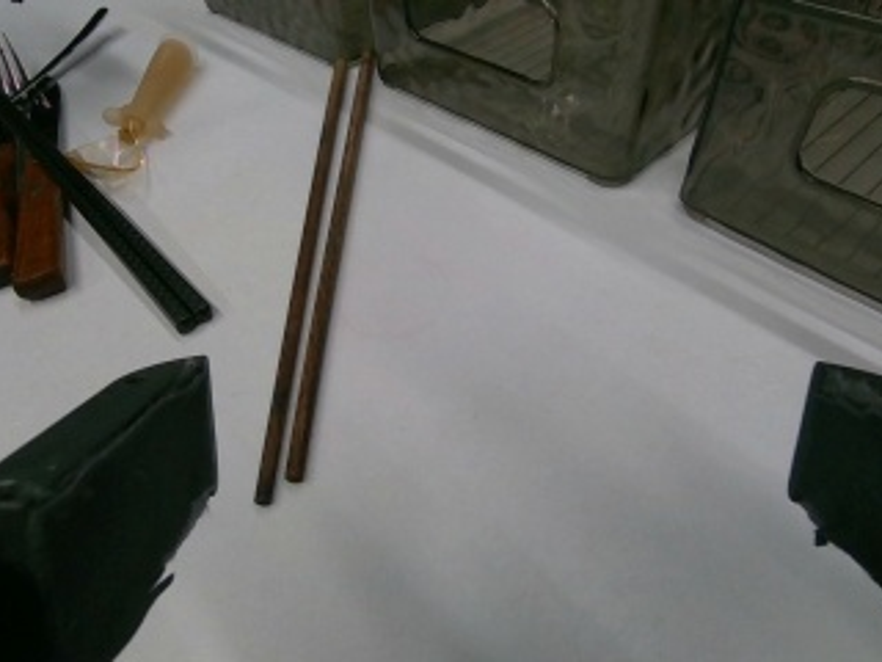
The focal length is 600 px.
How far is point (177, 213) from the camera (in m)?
0.25
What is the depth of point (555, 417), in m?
0.17
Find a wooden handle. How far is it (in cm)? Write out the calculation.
Position in the image: (37, 274)
Edge pixels: (17, 227), (62, 227)
Size in pixels = 62 - 17 = 45 px
True size ≈ 1.6 cm
Distance from the camera = focal length × true size / size in pixels = 600 × 1.6 / 45 = 21.3 cm
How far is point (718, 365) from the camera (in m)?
0.17
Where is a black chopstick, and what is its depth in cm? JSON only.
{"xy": [175, 296], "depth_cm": 20.9}
